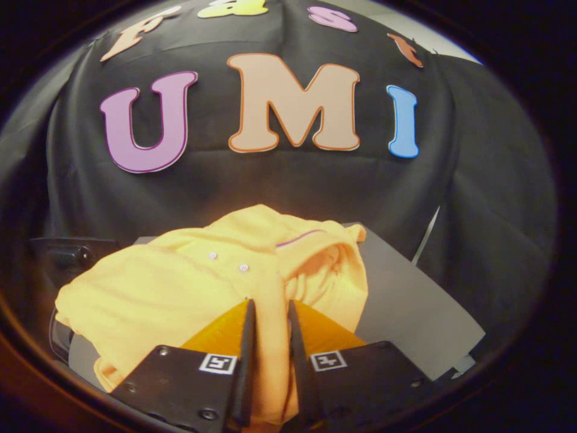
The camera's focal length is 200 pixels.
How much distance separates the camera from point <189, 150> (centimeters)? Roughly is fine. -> 40 centimeters
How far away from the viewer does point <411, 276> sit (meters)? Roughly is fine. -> 0.18 meters
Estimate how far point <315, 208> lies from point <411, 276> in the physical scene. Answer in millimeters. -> 367 millimeters
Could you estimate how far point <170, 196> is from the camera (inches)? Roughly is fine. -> 18 inches
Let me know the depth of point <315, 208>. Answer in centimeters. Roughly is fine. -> 53 centimeters
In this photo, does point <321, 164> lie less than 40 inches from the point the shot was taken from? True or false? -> true
